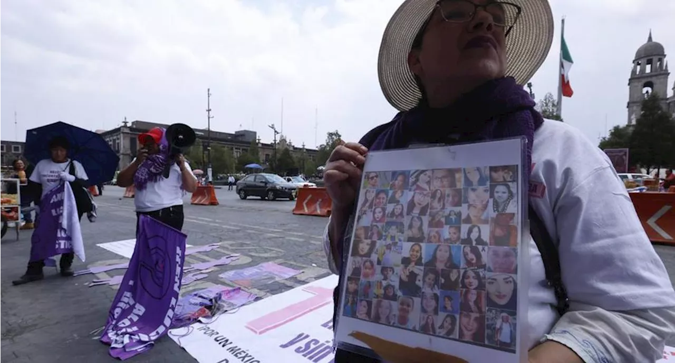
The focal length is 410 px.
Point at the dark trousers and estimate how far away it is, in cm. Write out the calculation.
Pixel: (61, 262)
Edges: (28, 274), (84, 214)
Apparent size = √((84 - 28)² + (274 - 214)²) = 82 px
True size ≈ 84.8 cm
Depth = focal length · true size / apparent size = 410 · 84.8 / 82 = 424.0 cm
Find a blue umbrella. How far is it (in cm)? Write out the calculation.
Pixel: (78, 149)
Edges: (26, 132), (118, 164)
Apparent size = √((118 - 26)² + (164 - 132)²) = 97 px
True size ≈ 101.7 cm
Depth = focal length · true size / apparent size = 410 · 101.7 / 97 = 429.9 cm
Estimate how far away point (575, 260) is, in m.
1.290
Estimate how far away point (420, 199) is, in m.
1.328
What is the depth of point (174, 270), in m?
3.047
